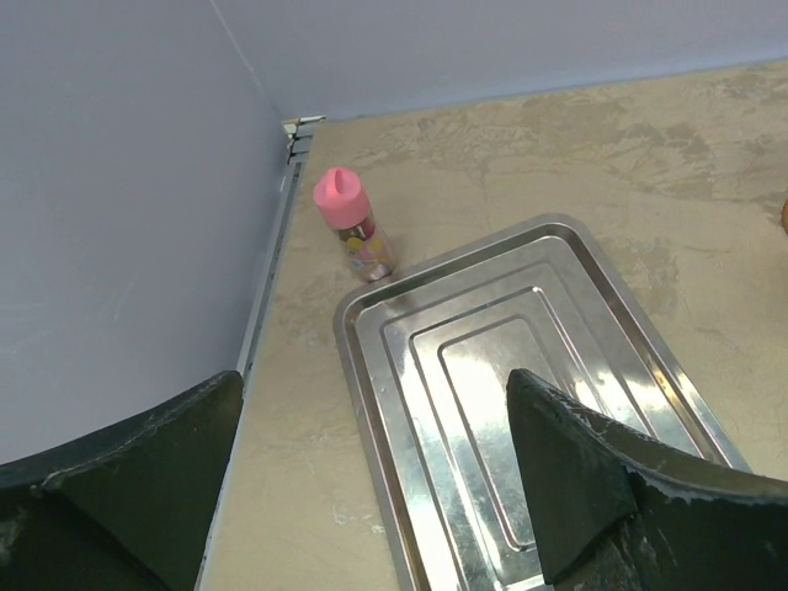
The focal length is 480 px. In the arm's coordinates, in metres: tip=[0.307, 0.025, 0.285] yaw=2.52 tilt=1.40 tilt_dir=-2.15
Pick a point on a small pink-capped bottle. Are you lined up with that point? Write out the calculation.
Small pink-capped bottle: at (340, 196)
Going straight down, the gripper lands at: (473, 509)
Gap right in the image ≈ -0.072 m
Gap up in the image ≈ 0.218 m
Image right, in the arm's axes = (cos(yaw), sin(yaw)) = (cos(2.52), sin(2.52)) = (-0.813, 0.582)
Image up, in the arm's axes = (-sin(yaw), cos(yaw)) = (-0.582, -0.813)
Move = gap right × image right + gap up × image up = -0.072 × (-0.813, 0.582) + 0.218 × (-0.582, -0.813) = (-0.068, -0.219) m
New position = tip + move = (0.307, 0.025) + (-0.068, -0.219) = (0.239, -0.194) m
Length of the move = √((-0.068)² + (-0.219)²) = 0.229 m
Lined up (within 0.02 m)? 0.229 ≥ 0.02, so no
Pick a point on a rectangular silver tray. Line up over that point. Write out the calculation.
Rectangular silver tray: at (434, 337)
Going straight down, the gripper lands at: (473, 509)
Gap right in the image ≈ -0.023 m
Gap up in the image ≈ 0.149 m
Image right, in the arm's axes = (cos(yaw), sin(yaw)) = (cos(2.52), sin(2.52)) = (-0.813, 0.582)
Image up, in the arm's axes = (-sin(yaw), cos(yaw)) = (-0.582, -0.813)
Move = gap right × image right + gap up × image up = -0.023 × (-0.813, 0.582) + 0.149 × (-0.582, -0.813) = (-0.068, -0.135) m
New position = tip + move = (0.307, 0.025) + (-0.068, -0.135) = (0.239, -0.110) m
Length of the move = √((-0.068)² + (-0.135)²) = 0.151 m
Lined up before moving (within 0.02 m)? 0.151 ≥ 0.02, so no
